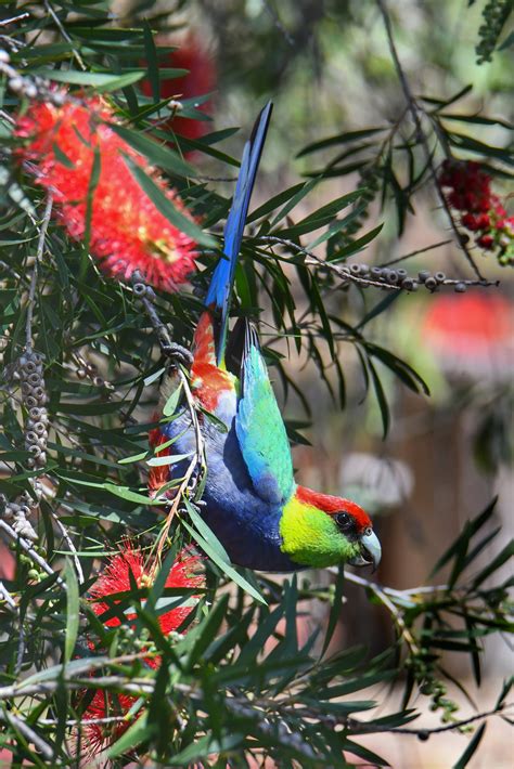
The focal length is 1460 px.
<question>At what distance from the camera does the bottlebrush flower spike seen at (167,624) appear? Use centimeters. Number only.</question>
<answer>86.6</answer>
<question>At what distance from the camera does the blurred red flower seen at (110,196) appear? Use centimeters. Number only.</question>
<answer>75.2</answer>
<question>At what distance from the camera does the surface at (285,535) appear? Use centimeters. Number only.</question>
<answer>106.6</answer>
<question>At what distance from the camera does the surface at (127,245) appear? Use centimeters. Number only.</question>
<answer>76.1</answer>
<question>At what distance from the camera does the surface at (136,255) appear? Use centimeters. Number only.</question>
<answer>76.3</answer>
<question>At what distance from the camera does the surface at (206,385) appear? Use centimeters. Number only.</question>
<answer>108.2</answer>
